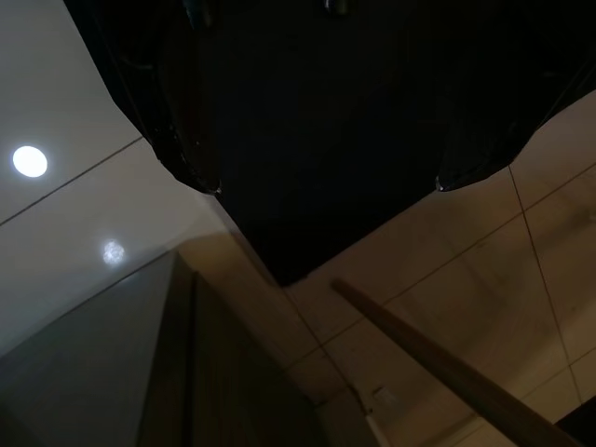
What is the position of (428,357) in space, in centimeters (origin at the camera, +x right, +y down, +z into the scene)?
(15.1, 14.6, 43.4)

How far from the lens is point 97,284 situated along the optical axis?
60.5 cm

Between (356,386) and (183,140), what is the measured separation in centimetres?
85.5

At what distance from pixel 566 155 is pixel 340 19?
0.59m

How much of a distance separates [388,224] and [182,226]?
15.00 inches

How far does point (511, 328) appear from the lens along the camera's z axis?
2.919ft

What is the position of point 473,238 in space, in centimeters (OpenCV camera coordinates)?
(37.1, 1.4, 79.2)

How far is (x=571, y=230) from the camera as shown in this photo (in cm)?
85.4

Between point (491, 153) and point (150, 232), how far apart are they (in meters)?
0.58

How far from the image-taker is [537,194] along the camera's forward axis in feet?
2.63

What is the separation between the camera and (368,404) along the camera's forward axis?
2.809 ft

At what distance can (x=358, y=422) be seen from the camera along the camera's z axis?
29.90 inches

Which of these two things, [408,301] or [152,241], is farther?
[408,301]

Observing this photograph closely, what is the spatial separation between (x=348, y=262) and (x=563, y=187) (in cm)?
52.3

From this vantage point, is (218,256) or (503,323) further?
(503,323)

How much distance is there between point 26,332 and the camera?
60.8 cm

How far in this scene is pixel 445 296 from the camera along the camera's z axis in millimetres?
816

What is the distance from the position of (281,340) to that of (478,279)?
0.46 meters

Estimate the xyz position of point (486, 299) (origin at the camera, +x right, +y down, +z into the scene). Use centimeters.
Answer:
(42.7, 15.4, 84.7)

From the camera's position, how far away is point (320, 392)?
0.82m

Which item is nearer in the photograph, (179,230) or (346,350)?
(179,230)
